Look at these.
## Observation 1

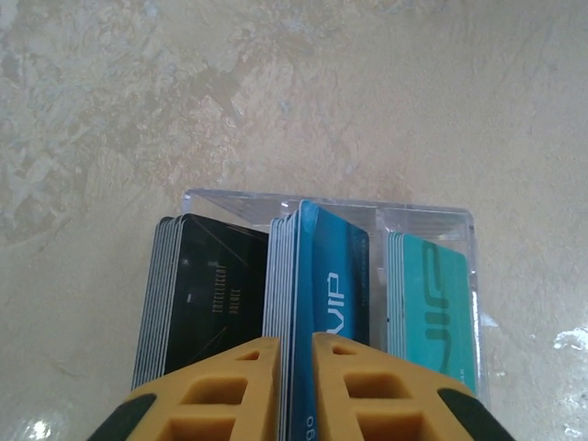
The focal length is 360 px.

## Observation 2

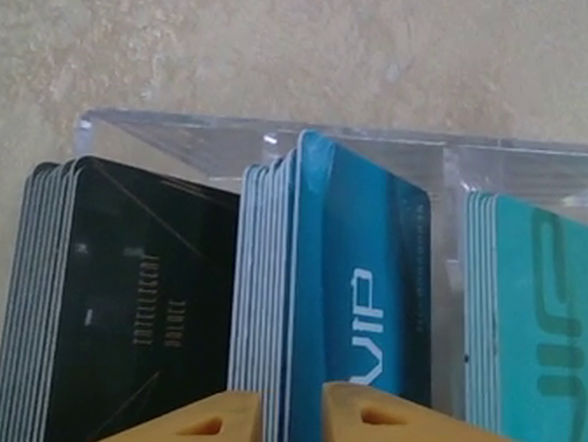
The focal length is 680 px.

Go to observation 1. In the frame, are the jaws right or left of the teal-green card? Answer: left
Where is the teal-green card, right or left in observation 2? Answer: right
